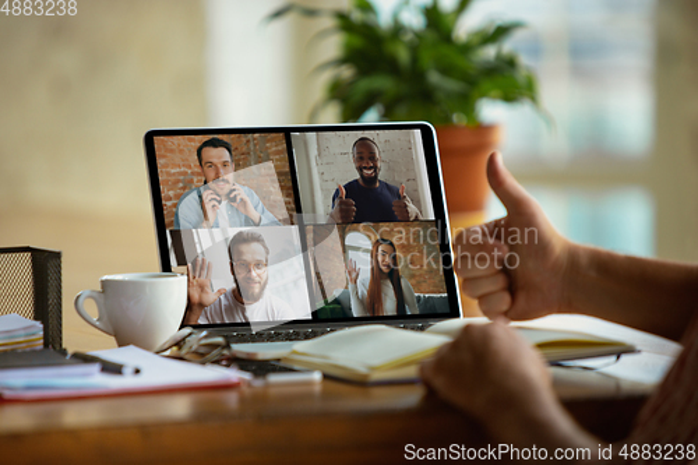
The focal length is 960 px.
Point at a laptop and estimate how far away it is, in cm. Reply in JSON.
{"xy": [303, 226], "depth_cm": 95.8}
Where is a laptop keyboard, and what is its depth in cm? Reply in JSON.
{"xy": [300, 334], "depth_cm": 91.3}
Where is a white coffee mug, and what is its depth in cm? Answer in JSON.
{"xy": [137, 306], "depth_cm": 86.1}
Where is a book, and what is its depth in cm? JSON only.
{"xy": [419, 347], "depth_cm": 76.3}
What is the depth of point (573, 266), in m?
0.937
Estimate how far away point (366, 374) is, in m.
0.739
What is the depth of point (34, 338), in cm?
83.3
